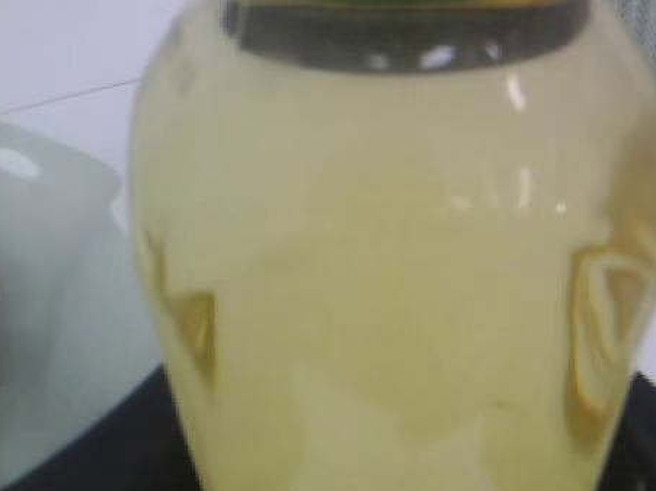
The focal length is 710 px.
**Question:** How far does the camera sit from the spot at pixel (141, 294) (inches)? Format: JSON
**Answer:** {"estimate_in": 9.6}

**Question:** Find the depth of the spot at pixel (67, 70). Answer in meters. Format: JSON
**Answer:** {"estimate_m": 0.354}

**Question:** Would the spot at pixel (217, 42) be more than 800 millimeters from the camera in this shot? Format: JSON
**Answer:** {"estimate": false}

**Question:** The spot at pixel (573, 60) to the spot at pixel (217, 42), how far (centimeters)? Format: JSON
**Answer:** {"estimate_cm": 18.5}

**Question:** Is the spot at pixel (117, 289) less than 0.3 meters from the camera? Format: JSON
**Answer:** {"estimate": true}

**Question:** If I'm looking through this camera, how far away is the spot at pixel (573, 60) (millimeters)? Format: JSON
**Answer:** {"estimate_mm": 348}

